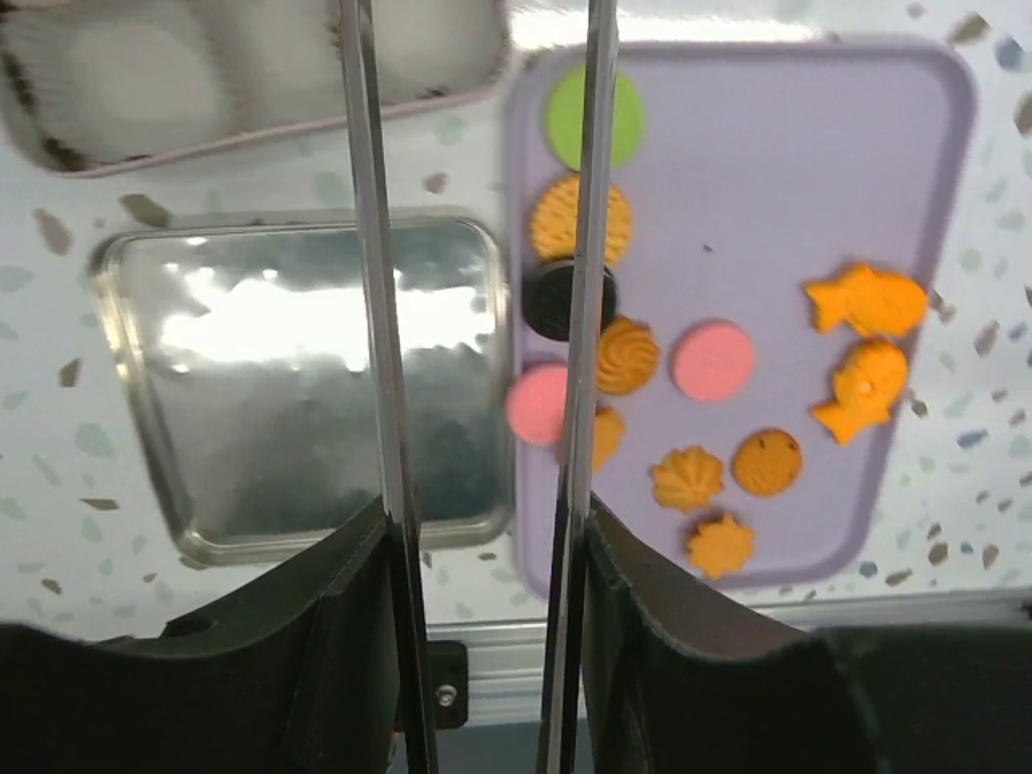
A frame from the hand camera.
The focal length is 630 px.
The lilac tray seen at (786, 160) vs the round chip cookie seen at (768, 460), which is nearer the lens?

lilac tray

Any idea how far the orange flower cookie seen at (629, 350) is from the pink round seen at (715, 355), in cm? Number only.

4.8

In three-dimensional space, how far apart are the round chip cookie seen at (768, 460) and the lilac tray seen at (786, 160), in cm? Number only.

16.3

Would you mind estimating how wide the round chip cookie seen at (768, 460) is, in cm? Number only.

4.1

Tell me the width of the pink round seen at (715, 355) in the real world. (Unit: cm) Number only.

4.4

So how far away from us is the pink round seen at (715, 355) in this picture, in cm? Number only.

33.0

